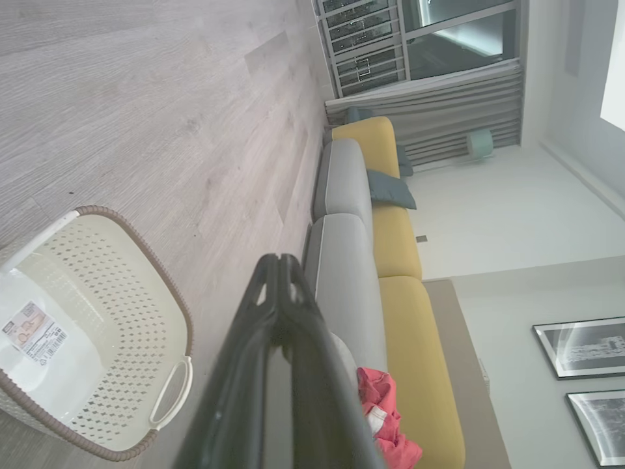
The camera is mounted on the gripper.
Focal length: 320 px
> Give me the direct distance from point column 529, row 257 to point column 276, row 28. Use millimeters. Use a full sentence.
The estimated distance from point column 276, row 28 to point column 529, row 257 is 2696 millimeters.
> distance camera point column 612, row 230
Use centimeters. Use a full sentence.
Measured from the camera, point column 612, row 230 is 276.6 centimeters away.
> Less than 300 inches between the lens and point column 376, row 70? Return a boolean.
True
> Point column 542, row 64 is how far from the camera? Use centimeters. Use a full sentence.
The camera sees point column 542, row 64 at a depth of 349.9 centimeters.
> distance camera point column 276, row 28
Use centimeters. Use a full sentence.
Looking through the camera, point column 276, row 28 is about 214.5 centimeters away.
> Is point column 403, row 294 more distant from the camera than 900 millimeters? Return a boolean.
True
